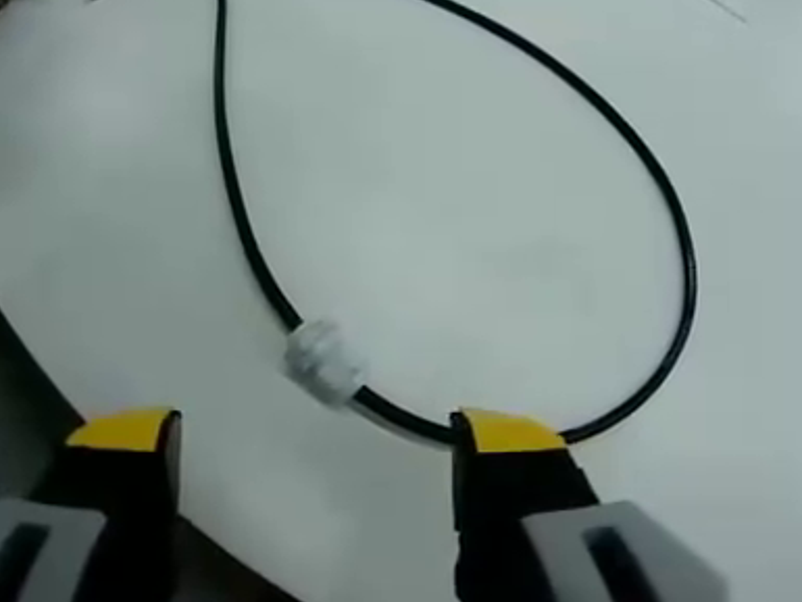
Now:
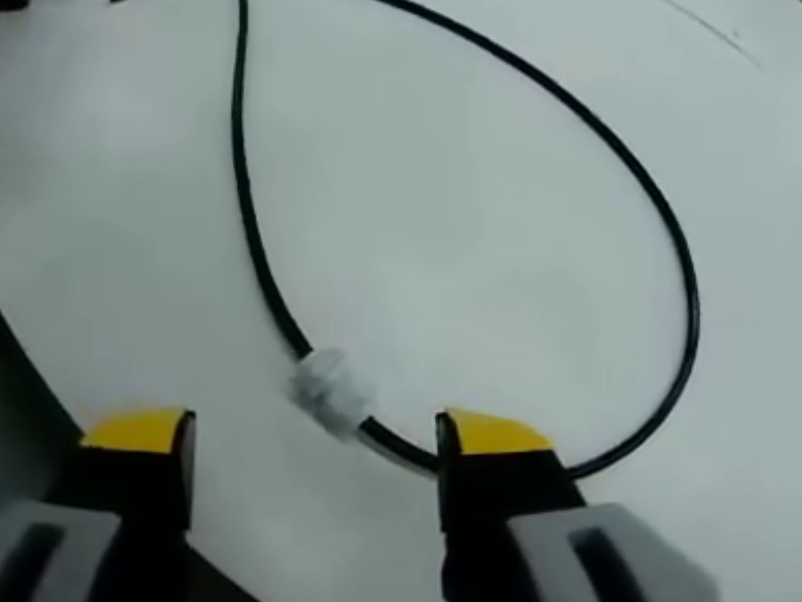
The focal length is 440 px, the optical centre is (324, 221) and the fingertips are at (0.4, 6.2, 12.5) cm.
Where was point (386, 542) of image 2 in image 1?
[386, 513]
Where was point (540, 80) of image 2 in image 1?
[527, 49]
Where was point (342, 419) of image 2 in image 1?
[335, 390]
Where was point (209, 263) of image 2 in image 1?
[198, 246]
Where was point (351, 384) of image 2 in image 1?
[342, 354]
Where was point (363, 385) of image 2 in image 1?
[355, 355]
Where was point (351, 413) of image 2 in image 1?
[343, 384]
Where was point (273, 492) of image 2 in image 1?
[270, 467]
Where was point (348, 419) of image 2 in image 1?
[341, 390]
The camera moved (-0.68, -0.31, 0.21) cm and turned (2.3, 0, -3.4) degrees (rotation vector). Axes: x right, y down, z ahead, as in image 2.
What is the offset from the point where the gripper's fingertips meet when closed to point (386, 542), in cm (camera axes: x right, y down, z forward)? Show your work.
Same point in image 1: (386, 513)
Lens distortion: too large to triangulate
Depth by eye ≈ 13.1 cm
Right of the camera ≈ 2.3 cm
Down from the camera ≈ 12.0 cm
From the fingertips = (right, down, depth) - fingertips = (2.3, 12.0, 13.1) - (0.4, 6.2, 12.5) = (1.9, 5.8, 0.6) cm
Between the fingers? no
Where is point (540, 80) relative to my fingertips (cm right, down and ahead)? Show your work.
Same point in image 1: (527, 49)
Lens distortion: too large to triangulate
Depth by eye ≈ 24.2 cm
Right of the camera ≈ 13.6 cm
Down from the camera ≈ -8.9 cm
From the fingertips = (right, down, depth) - fingertips = (13.6, -8.9, 24.2) - (0.4, 6.2, 12.5) = (13.2, -15.1, 11.7) cm
Between the fingers? no
